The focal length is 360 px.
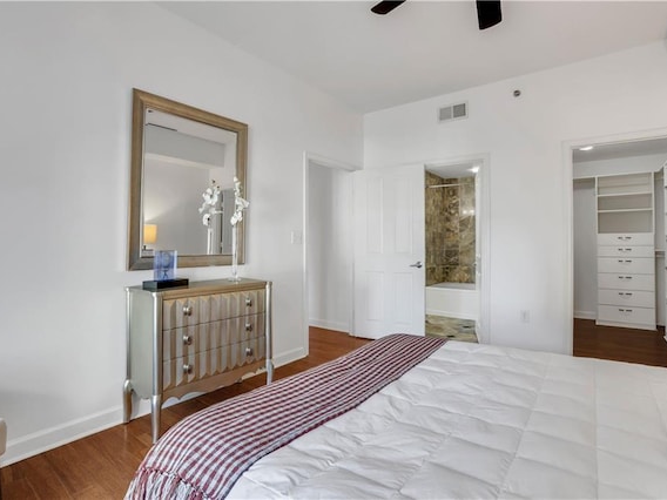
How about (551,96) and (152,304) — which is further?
(551,96)

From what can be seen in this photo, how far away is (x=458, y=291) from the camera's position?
18.1ft

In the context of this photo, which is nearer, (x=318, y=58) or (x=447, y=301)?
(x=318, y=58)

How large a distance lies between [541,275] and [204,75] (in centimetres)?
340

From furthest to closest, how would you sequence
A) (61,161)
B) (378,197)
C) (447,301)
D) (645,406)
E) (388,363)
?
(447,301)
(378,197)
(61,161)
(388,363)
(645,406)

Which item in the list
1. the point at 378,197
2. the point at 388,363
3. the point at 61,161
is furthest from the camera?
the point at 378,197

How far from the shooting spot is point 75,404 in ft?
7.11

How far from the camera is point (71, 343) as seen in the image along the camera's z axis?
2147 millimetres

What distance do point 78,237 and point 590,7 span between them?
3.62m

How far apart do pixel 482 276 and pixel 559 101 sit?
1.80m

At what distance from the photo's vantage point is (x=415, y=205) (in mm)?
4058

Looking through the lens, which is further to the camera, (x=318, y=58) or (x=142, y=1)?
(x=318, y=58)

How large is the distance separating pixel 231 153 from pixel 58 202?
49.5 inches

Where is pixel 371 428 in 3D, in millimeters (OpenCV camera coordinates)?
(113, 523, 1059)

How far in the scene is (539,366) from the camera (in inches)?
62.2

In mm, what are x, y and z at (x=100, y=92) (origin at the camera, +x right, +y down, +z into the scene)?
(-1403, -954, 2249)

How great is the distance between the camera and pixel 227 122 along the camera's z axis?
9.59 feet

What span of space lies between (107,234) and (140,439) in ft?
4.06

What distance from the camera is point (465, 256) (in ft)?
20.6

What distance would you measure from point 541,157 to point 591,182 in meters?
2.79

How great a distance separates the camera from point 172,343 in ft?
7.15

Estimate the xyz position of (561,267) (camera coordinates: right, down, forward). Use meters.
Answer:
(2.12, 0.16, 3.29)

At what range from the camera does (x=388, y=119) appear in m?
4.35
